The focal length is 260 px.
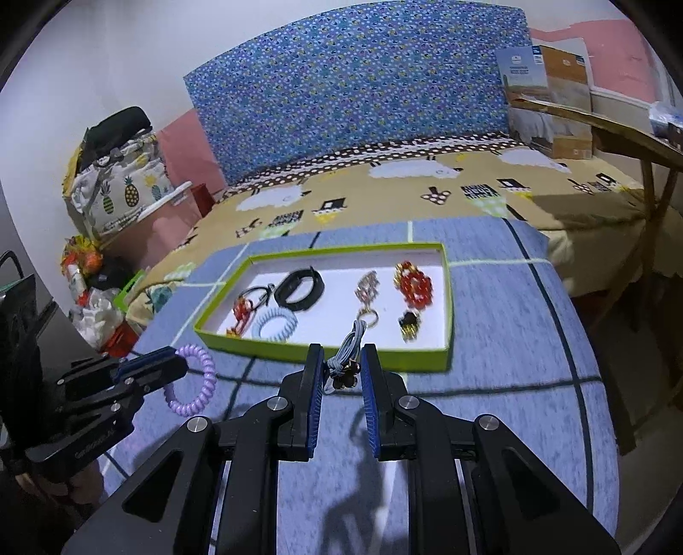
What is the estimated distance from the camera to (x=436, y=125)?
1099 millimetres

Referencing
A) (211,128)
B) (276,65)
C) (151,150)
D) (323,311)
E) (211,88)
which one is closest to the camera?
(323,311)

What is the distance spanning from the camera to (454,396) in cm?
17.8

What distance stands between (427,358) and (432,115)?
1.338 metres

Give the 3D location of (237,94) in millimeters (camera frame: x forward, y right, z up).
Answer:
(1078, -561, 1052)

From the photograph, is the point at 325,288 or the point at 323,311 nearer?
the point at 323,311

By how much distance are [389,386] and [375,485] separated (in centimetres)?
11.4

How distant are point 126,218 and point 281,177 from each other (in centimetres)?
75.1

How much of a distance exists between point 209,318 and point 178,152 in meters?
1.594

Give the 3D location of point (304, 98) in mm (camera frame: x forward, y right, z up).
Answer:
(1090, -181, 967)

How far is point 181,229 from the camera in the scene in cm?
102.5

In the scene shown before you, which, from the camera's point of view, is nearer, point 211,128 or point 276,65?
point 276,65

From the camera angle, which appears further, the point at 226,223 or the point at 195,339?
the point at 226,223

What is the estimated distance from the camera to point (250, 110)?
1.144 metres

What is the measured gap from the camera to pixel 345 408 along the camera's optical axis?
0.196 meters

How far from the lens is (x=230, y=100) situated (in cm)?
109.8

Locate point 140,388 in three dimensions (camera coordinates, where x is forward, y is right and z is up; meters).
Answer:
(0.124, -0.130, -0.066)

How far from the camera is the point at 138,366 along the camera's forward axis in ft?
0.463

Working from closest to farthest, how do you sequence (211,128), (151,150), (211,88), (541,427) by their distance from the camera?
1. (541,427)
2. (151,150)
3. (211,88)
4. (211,128)

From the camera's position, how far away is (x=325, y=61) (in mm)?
946

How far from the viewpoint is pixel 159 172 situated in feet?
3.008

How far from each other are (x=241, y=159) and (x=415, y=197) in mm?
1153

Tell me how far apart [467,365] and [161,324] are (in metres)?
0.436
